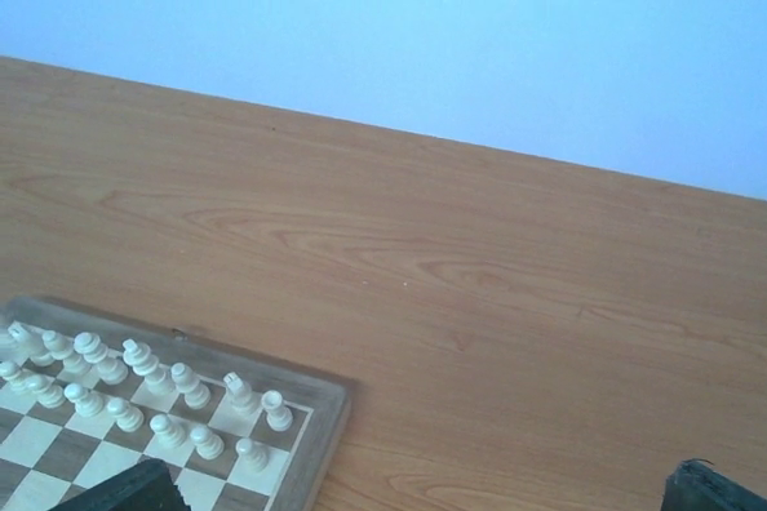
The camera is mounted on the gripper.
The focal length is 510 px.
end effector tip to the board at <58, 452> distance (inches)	13.1
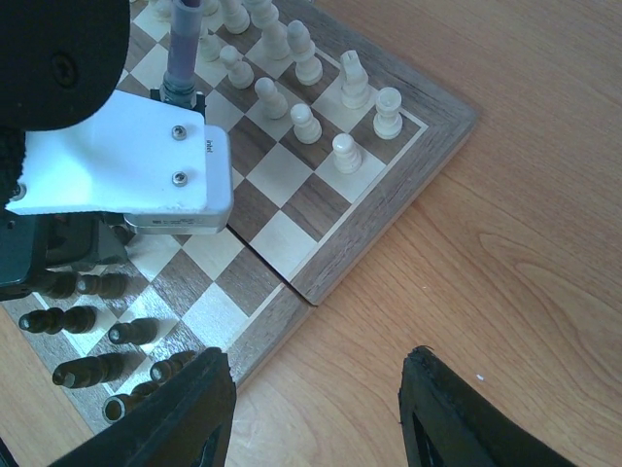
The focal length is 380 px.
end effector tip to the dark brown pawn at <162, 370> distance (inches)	5.2
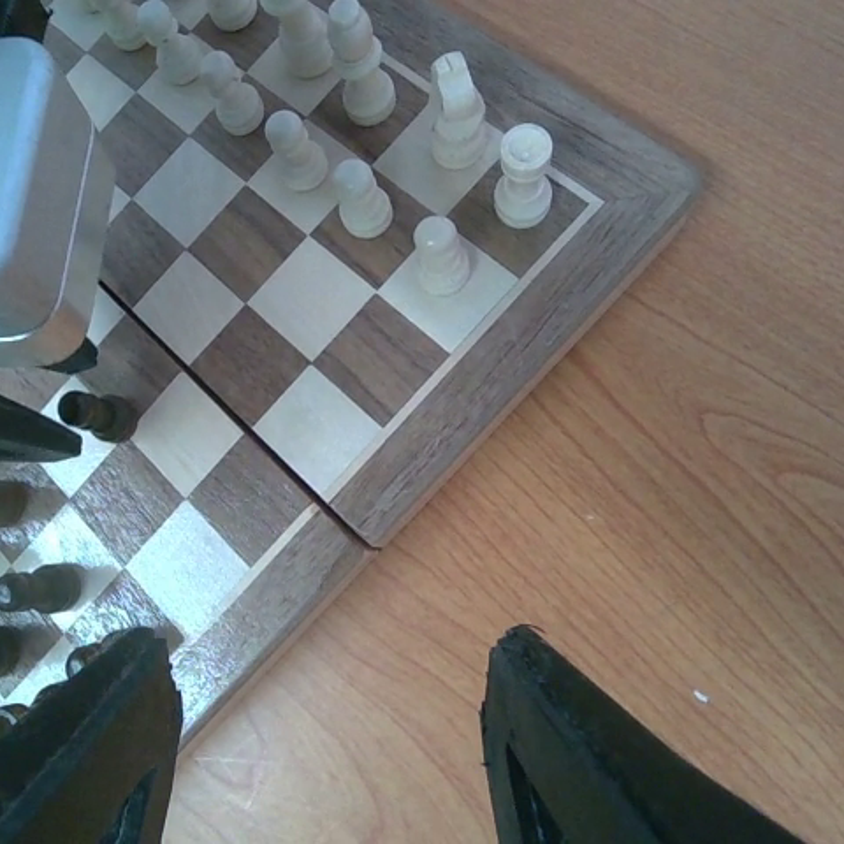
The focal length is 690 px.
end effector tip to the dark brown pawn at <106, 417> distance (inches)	5.5
